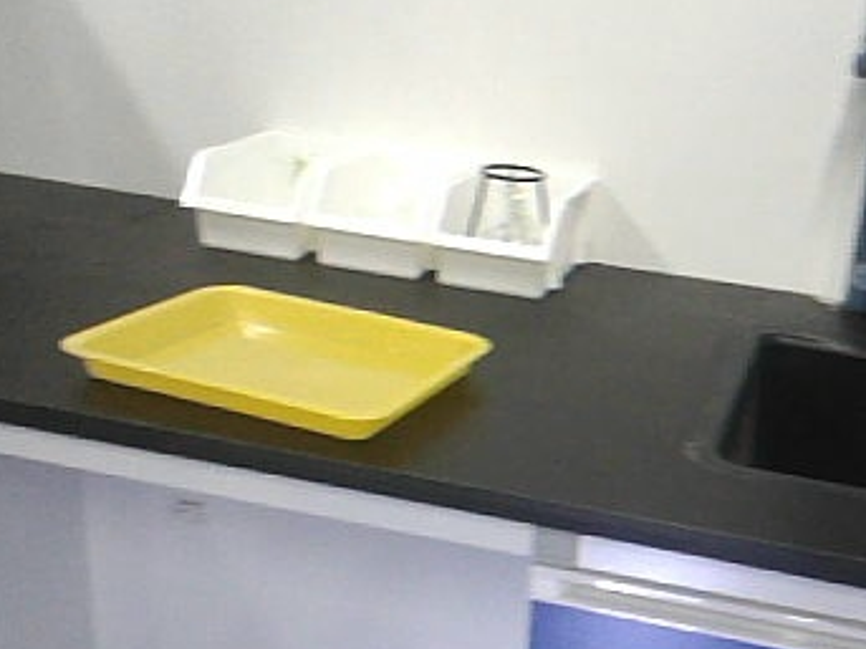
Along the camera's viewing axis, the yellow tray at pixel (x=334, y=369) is 123.0 centimeters out.
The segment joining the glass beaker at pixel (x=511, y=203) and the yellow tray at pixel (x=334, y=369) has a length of 42.7 centimeters.
